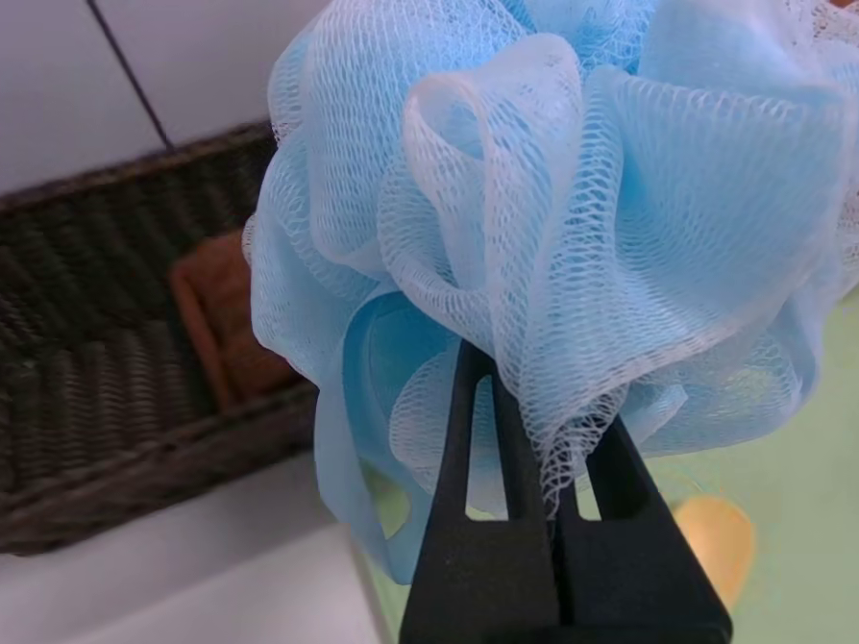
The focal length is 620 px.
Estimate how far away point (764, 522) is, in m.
0.320
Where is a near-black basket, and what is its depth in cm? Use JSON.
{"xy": [81, 481], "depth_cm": 24.9}
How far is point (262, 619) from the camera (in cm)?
31.1
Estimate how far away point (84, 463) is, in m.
0.346
